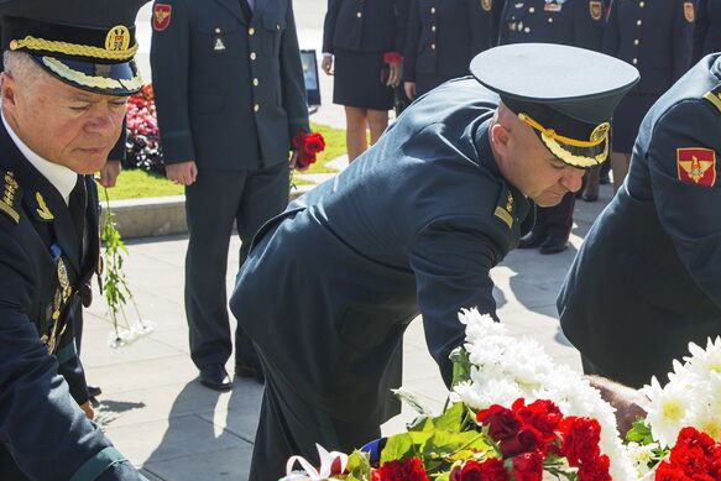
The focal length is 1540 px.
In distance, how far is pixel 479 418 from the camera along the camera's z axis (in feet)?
7.62

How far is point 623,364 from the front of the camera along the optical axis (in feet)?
14.3

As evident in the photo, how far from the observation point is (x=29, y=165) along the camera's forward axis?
313 centimetres

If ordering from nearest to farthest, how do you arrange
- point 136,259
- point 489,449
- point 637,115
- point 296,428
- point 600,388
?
point 489,449 < point 600,388 < point 296,428 < point 136,259 < point 637,115

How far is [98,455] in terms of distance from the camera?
2.72m

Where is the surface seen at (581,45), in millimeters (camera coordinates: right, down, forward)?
(1671, -1476, 11515)

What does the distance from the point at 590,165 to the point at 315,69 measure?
11769 millimetres

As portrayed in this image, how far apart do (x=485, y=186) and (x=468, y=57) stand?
8.22m

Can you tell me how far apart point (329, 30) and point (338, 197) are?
28.0 ft

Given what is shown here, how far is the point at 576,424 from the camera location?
2280 millimetres

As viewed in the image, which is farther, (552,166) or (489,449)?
(552,166)

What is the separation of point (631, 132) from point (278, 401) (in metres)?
7.72

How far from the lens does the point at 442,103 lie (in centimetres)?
383

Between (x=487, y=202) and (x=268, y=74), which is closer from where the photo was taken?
(x=487, y=202)

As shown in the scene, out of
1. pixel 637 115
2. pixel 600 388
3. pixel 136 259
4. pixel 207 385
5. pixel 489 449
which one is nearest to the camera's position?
pixel 489 449

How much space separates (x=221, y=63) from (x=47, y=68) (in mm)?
4146

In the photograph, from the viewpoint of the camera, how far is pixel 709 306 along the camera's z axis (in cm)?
427

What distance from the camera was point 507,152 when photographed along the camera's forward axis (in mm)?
3442

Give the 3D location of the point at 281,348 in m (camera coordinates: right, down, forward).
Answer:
(-0.20, 0.27, 3.87)

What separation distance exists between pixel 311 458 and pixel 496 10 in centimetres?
937

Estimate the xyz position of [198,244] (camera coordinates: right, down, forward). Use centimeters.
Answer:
(-74, 2, 714)

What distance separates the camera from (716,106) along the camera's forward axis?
13.3ft
